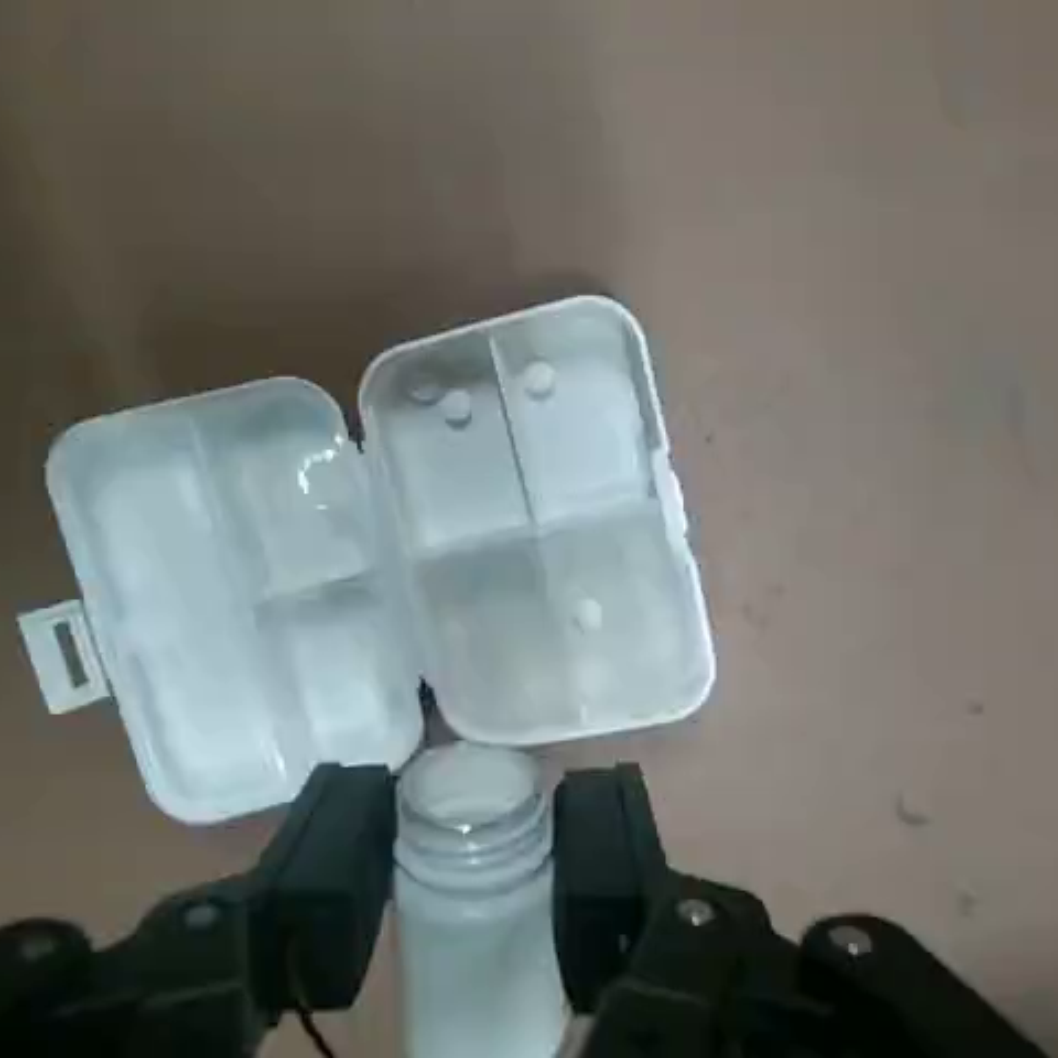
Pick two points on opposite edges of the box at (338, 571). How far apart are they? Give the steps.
Actual span ≈ 16.3 cm
Endpoints: (24, 640), (681, 497)
Apparent span = √((681 - 24)² + (640 - 497)²) = 672 px
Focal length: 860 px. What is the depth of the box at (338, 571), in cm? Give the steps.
Distance = focal length · actual span / apparent span = 860 · 16.3 / 672 = 20.9 cm
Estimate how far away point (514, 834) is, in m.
0.133
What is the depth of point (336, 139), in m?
0.222
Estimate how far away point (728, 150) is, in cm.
22.0
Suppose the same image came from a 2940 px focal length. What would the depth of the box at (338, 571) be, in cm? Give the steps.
Distance = focal length · actual span / apparent span = 2940 · 16.3 / 672 = 71.3 cm
